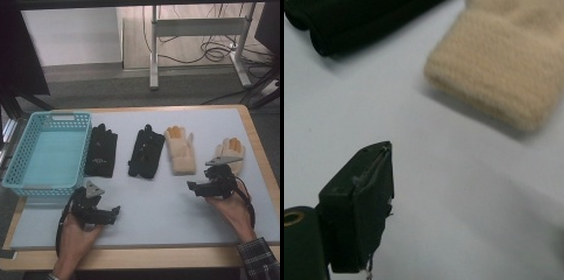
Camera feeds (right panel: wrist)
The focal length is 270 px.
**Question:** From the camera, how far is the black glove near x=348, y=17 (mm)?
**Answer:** 185 millimetres.

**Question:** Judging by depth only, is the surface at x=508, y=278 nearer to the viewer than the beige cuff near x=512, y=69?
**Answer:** Yep.

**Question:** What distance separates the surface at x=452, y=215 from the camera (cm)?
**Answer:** 12.5 centimetres.

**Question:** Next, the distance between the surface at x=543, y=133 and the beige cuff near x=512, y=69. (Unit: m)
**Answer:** 0.037 metres.

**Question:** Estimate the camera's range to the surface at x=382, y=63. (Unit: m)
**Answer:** 0.186 metres.

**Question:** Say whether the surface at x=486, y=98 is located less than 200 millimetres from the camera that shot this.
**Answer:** Yep.

